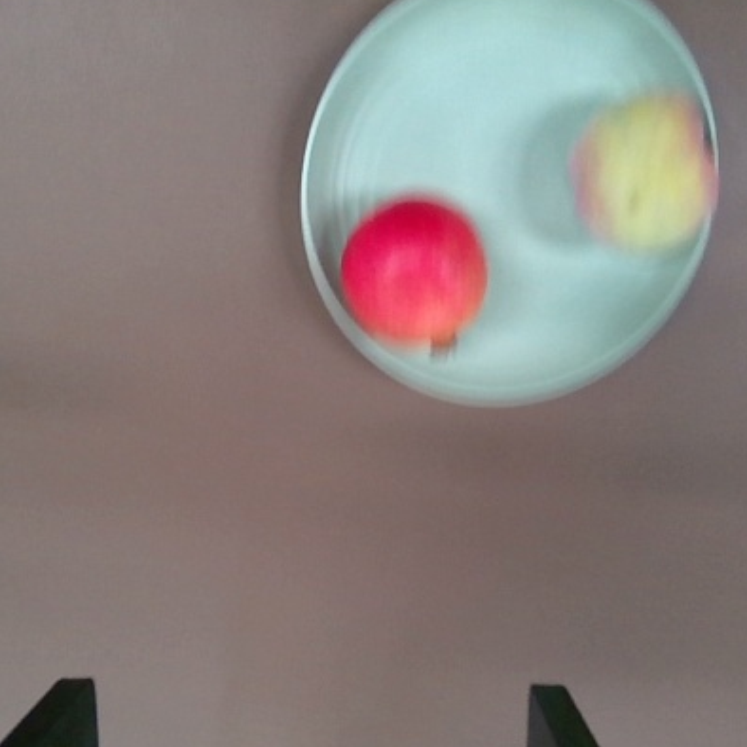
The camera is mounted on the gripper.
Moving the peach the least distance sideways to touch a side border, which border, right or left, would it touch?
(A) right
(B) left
(A)

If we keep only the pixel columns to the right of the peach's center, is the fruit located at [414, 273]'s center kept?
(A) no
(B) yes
(A)

